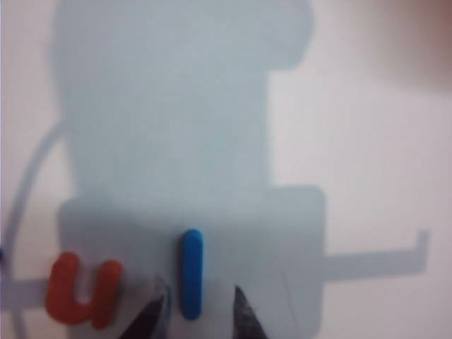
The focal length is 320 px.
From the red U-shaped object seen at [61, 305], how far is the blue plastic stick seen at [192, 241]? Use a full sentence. Going straight from the red U-shaped object seen at [61, 305] to the blue plastic stick seen at [192, 241] covers 0.049 meters.
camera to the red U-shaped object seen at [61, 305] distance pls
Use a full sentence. The camera sees the red U-shaped object seen at [61, 305] at a depth of 0.110 meters.
